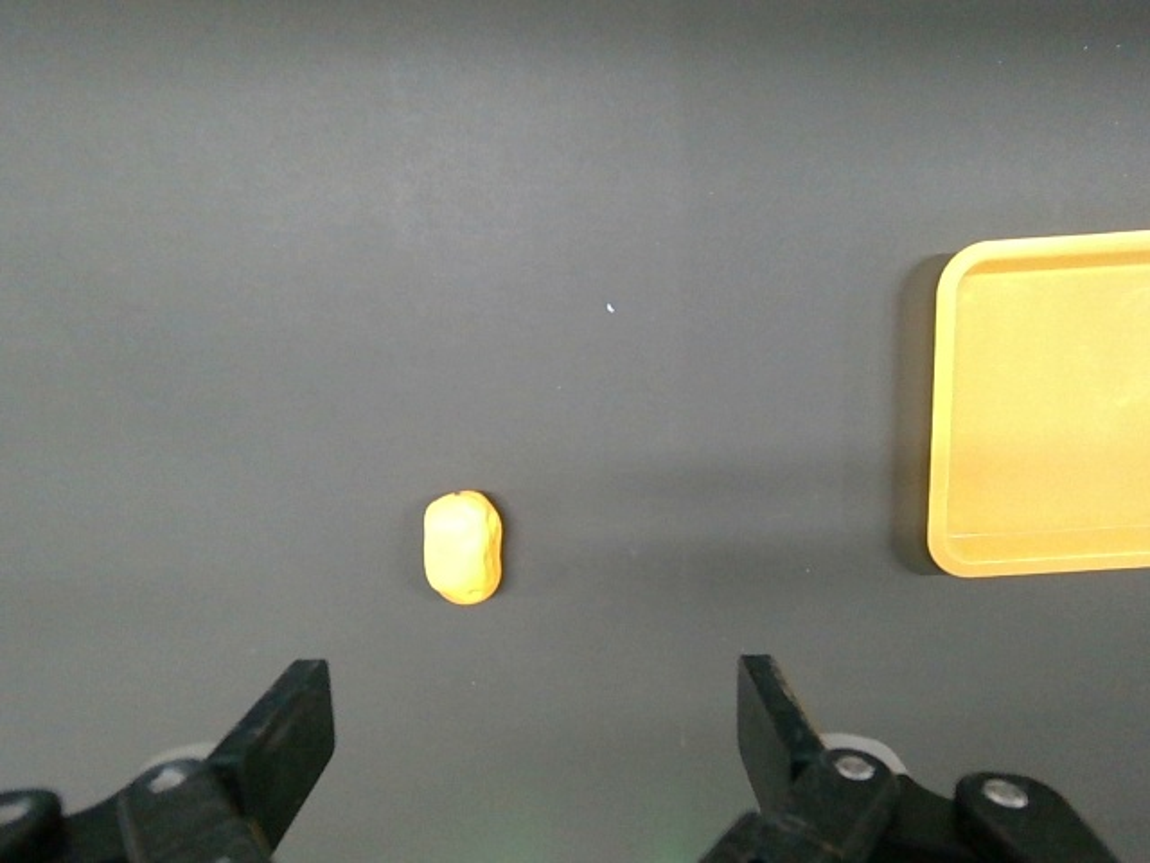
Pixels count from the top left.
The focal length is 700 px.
Operator: Can you estimate how wide the potato actually is?
Robot: 2.4 inches
Operator: Work out how far the potato is from the camera's viewpoint.
Robot: 20.8 inches
Operator: How much length does the potato have?
Robot: 3.5 inches
